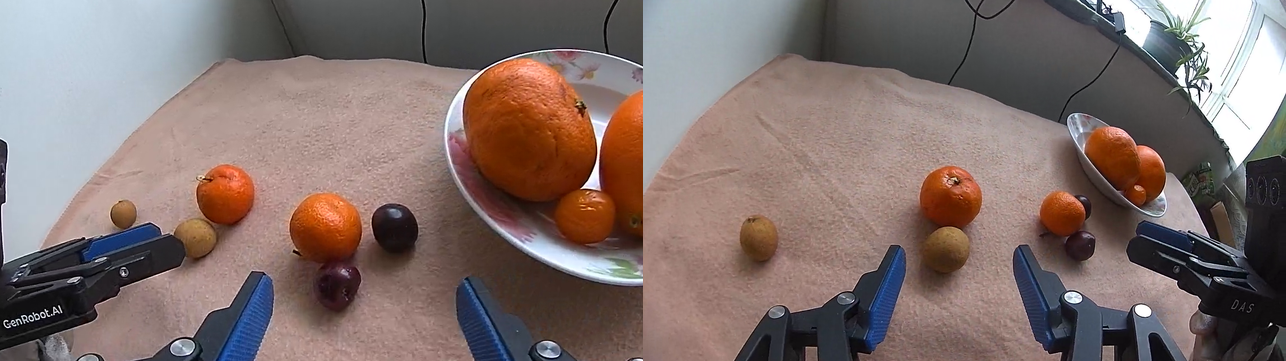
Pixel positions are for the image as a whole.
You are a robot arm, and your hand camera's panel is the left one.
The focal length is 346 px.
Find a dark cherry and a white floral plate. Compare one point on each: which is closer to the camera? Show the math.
Dark cherry: pixel (337, 284), depth ≈ 15.5 cm
White floral plate: pixel (640, 269), depth ≈ 10.2 cm
Comparison: 10.2 < 15.5
Closer to the camera: white floral plate
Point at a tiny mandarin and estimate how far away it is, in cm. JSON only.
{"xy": [583, 216], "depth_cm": 12.4}
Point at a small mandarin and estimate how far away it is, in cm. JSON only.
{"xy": [325, 226], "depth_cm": 16.3}
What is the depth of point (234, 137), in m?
0.297
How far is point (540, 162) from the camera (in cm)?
12.5
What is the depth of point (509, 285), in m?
0.146
